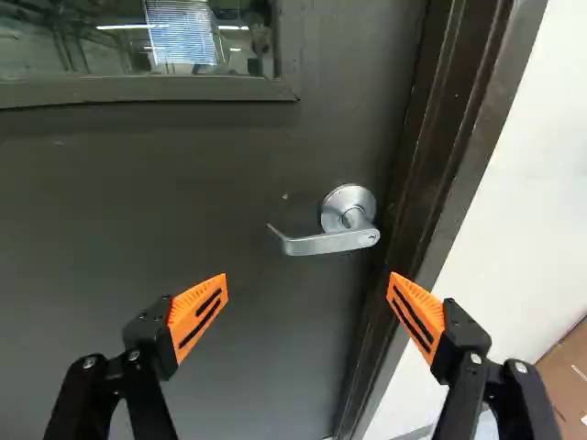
shut dark door in view ... yes
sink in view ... no
